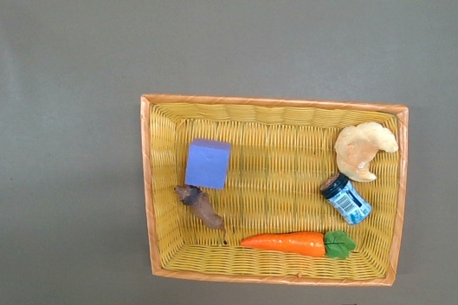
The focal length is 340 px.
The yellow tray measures 0.284 m across.
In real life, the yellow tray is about 0.399 m long.
